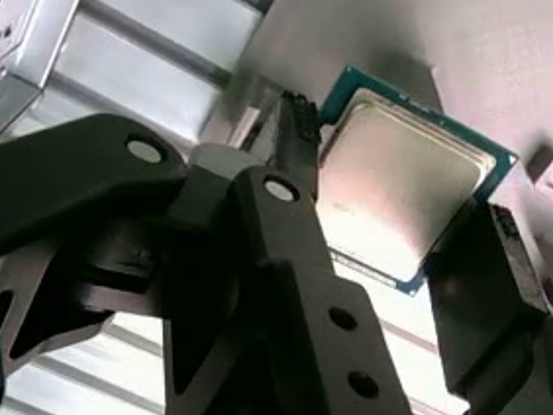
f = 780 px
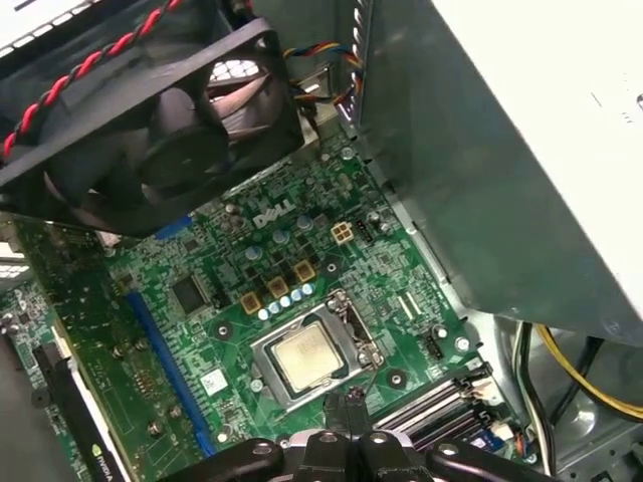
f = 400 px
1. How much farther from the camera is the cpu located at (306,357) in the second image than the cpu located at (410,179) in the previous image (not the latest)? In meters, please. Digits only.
0.085
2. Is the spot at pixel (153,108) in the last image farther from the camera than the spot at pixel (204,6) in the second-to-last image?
No
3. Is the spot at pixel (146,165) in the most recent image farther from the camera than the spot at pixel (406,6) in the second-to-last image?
No
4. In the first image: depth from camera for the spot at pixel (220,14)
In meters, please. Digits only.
0.350
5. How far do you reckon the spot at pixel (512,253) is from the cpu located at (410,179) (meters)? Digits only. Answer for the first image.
0.023
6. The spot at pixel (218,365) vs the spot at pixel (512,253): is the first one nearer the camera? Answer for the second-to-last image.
Yes
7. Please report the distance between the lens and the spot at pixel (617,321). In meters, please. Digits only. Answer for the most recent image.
0.103
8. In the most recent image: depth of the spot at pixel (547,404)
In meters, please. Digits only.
0.235
